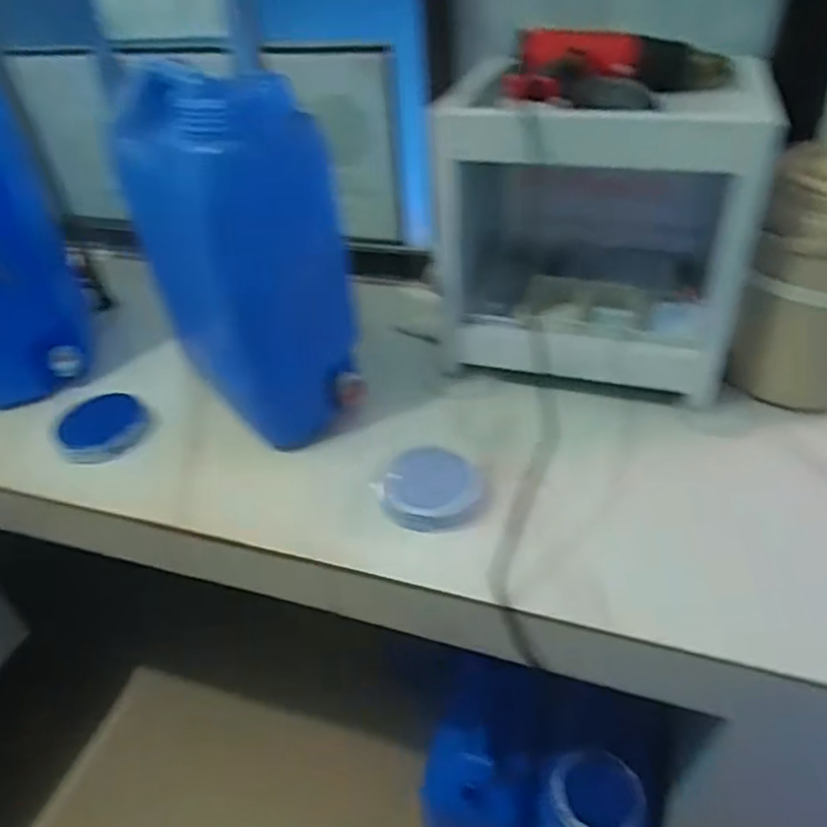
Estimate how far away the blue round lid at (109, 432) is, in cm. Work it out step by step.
Edges: (63, 451), (142, 403)
Actual size ≈ 12.6 cm
Apparent size = √((142 - 63)² + (451 - 403)²) = 92 px
Focal length ≈ 660 px
Distance from the camera = focal length · actual size / apparent size = 660 · 12.6 / 92 = 90.4 cm
